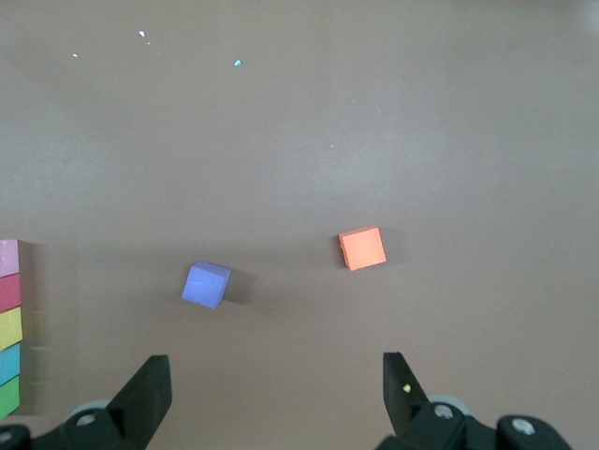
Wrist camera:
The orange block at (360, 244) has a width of 6.4 cm.
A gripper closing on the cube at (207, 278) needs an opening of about 6.6 cm.
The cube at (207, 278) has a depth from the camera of 61.0 cm.
